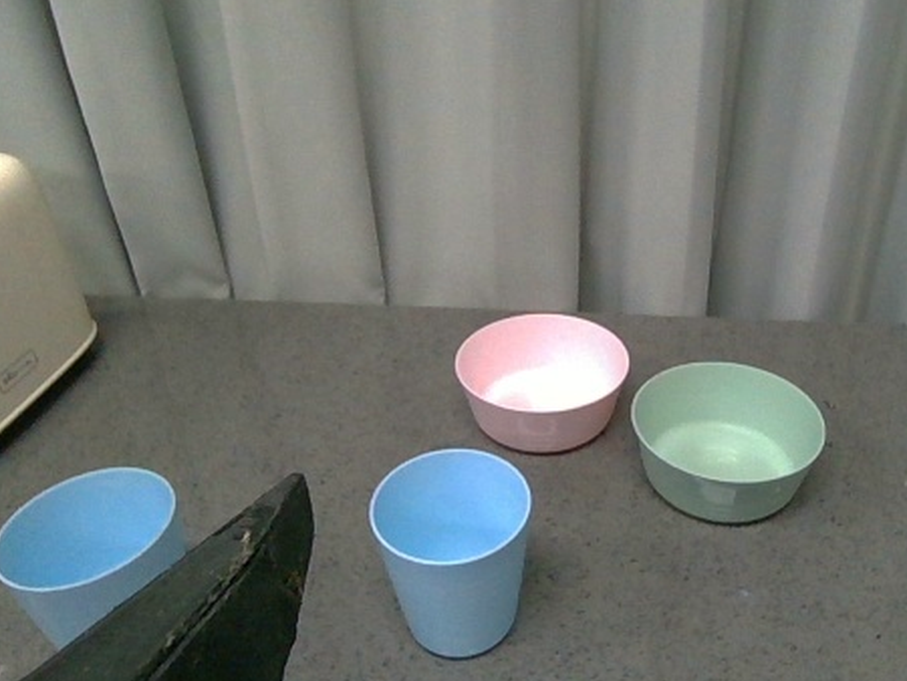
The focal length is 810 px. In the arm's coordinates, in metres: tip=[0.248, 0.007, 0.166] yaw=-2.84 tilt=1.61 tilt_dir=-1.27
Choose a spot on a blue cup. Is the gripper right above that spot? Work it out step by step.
Blue cup: at (85, 545)
Spot straight below the gripper: below the picture
Offset right in the picture ~ -0.249 m
Offset up in the picture ~ 0.216 m
Picture right, in the arm's axes = (cos(yaw), sin(yaw)) = (cos(-2.84), sin(-2.84)) = (-0.955, -0.297)
Picture up, in the arm's axes = (-sin(yaw), cos(yaw)) = (0.297, -0.955)
Move = offset right * picture right + offset up * picture up = -0.249 * (-0.955, -0.297) + 0.216 * (0.297, -0.955) = (0.302, -0.132) m
Goal = tip + move = (0.248, 0.007) + (0.302, -0.132) = (0.550, -0.125) m
Length of the move = sqrt(0.302**2 + (-0.132)**2) = 0.330 m
Lined up (within 0.02 m)? 0.330 >= 0.02, so no
